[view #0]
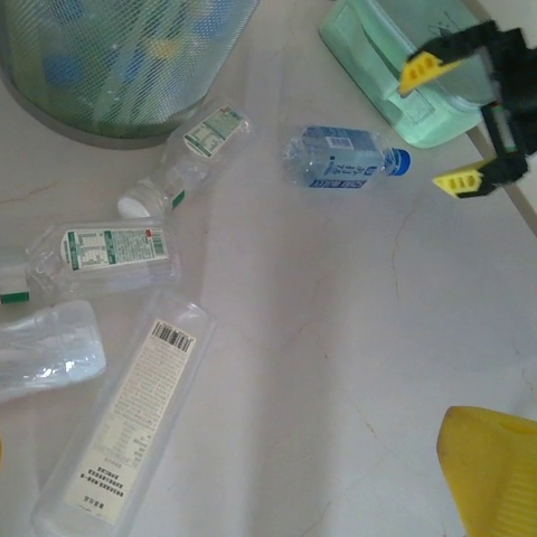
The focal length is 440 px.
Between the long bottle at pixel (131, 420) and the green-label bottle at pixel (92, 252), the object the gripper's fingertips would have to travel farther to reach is the green-label bottle.
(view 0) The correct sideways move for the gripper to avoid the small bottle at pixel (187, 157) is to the right.
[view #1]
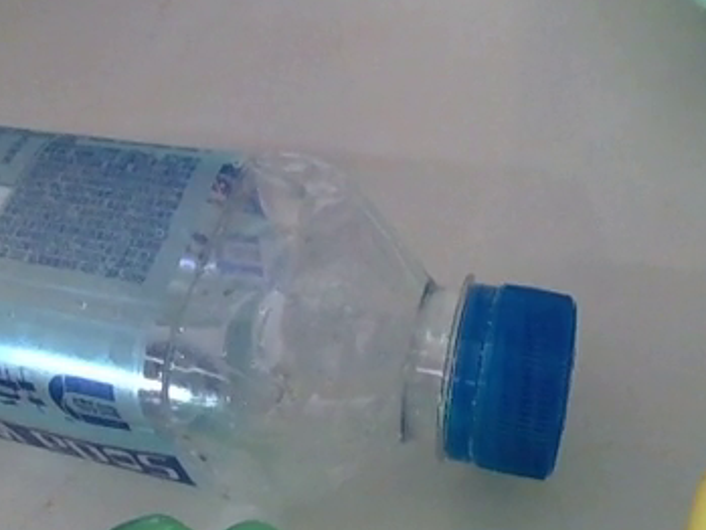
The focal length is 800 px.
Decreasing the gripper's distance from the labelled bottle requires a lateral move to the left.
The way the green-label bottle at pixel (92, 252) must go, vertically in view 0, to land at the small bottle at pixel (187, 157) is up.
